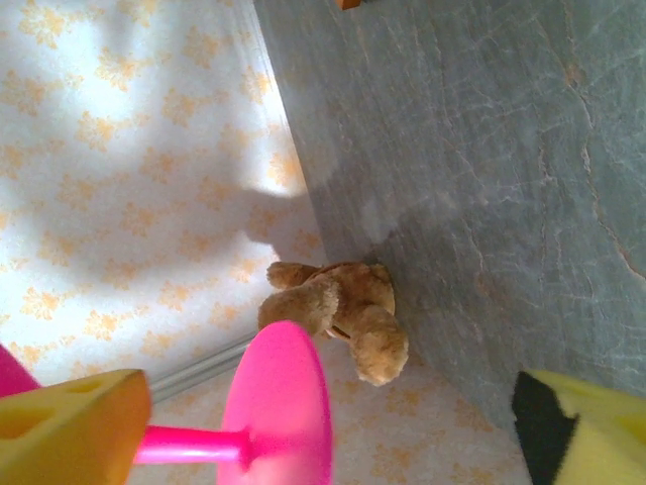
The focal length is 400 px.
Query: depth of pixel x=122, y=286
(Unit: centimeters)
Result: 65.2 centimetres.
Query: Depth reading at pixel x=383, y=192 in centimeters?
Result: 43.2 centimetres.
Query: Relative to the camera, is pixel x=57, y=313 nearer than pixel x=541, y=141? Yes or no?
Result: No.
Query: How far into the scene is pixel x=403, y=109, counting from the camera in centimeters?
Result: 33.4 centimetres.
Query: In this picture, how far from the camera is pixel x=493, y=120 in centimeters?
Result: 24.7 centimetres.
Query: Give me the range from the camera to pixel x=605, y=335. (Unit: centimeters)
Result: 23.1 centimetres.
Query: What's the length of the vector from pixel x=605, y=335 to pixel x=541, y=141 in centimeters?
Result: 12.0 centimetres.
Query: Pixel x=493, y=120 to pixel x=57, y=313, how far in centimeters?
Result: 67.6 centimetres.
